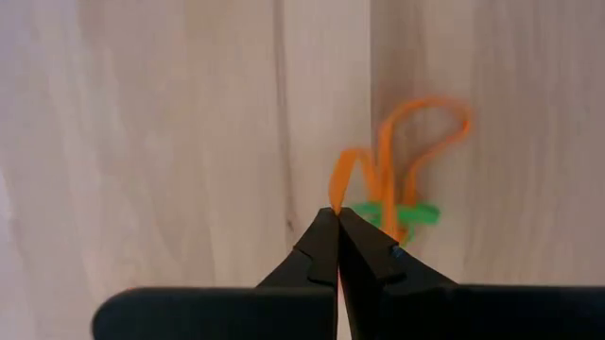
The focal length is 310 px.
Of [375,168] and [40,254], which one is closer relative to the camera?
[375,168]

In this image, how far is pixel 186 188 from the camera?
17.6 cm

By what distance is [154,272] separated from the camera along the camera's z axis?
0.191 m

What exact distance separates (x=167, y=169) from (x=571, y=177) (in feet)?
0.671

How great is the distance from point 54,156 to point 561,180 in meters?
0.278

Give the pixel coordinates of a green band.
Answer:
[405, 212]

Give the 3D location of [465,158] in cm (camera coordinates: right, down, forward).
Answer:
(7.7, -0.7, 14.6)

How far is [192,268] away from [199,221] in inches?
1.26

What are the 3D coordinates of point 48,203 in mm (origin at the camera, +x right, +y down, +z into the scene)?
(-166, 20, 195)

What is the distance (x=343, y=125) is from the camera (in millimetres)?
153

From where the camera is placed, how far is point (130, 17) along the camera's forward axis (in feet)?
0.528

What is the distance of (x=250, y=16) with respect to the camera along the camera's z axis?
0.493 ft

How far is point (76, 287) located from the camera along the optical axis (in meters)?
0.205

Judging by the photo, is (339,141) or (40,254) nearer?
(339,141)

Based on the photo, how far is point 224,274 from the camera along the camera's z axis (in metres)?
0.183

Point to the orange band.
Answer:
[337, 189]

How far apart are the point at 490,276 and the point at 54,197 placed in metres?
0.260

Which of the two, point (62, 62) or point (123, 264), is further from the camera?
point (123, 264)

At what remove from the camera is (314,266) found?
6.5cm
